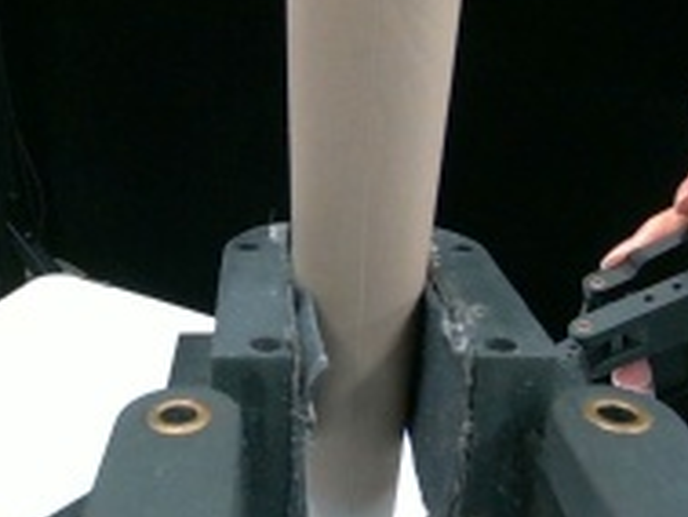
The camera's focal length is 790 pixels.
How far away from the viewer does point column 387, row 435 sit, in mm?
around 101 mm
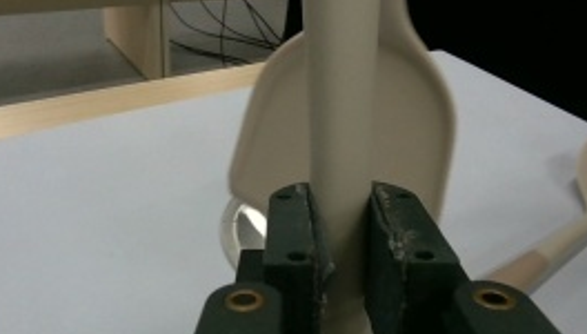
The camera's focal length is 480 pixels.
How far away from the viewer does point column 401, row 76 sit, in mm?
around 203 mm
